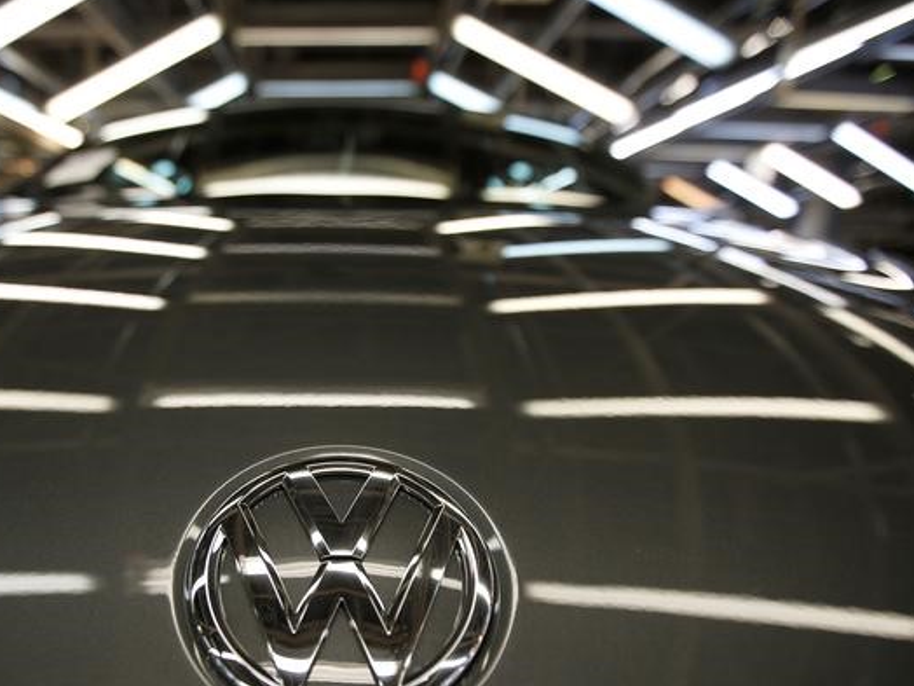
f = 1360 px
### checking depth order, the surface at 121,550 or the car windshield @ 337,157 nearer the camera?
the surface at 121,550

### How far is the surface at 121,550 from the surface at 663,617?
63cm

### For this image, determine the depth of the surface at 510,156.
307cm

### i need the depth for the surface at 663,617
156cm

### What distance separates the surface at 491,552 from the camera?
158cm

